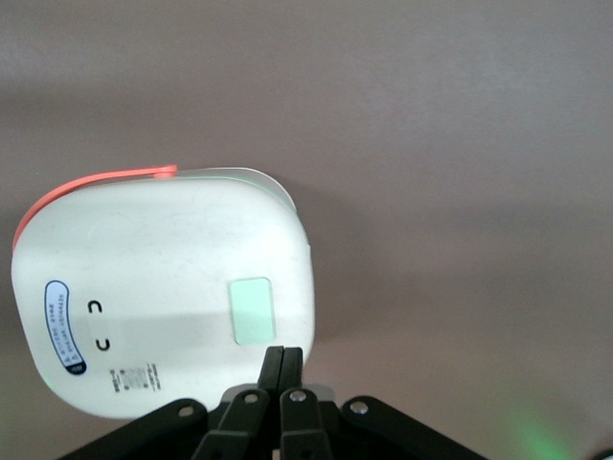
Before I do anything, I need to know how wide the pale green button is. In mm, please. 25 mm
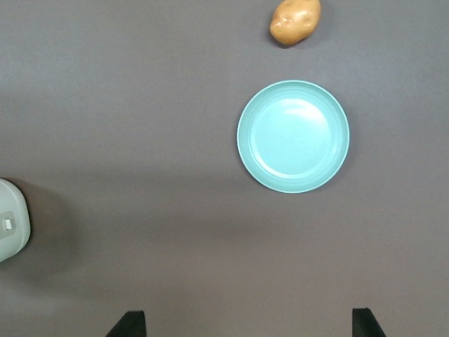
Before I do anything, I need to know how wide the potato is. In mm, please. 89 mm
